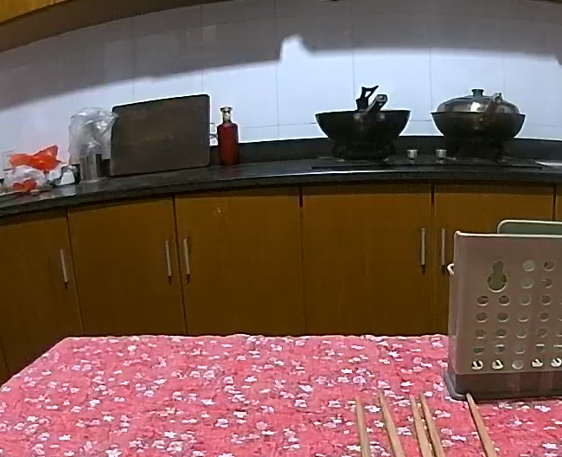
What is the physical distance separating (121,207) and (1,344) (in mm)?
728

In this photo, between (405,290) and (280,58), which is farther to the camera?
(280,58)

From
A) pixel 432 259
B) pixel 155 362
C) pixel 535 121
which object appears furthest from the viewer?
pixel 535 121

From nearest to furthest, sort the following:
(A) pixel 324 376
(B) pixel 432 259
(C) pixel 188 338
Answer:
(A) pixel 324 376, (C) pixel 188 338, (B) pixel 432 259

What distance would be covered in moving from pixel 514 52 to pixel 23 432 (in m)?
2.130

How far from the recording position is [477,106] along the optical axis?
1670mm

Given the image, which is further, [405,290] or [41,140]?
[41,140]

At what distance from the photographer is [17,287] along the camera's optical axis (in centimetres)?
172.1

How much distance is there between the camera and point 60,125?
7.308ft

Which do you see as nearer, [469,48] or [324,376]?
[324,376]

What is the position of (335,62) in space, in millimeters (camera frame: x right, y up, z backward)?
(196, 665, -2055)

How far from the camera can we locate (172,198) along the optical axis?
5.283 feet

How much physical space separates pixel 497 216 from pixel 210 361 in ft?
3.988

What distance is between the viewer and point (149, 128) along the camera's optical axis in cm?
212.0

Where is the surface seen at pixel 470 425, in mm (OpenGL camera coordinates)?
(147, -151, -377)

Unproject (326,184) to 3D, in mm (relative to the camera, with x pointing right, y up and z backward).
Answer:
(129, 128, -1554)

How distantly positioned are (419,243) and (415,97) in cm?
75.9

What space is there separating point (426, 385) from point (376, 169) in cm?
117.2

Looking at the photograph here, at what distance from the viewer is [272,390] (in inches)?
18.21

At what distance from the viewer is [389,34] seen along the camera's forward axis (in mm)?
2012

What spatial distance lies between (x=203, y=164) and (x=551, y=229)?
178.3 centimetres

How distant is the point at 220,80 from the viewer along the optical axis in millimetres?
2120

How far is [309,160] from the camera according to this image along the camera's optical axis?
6.339ft
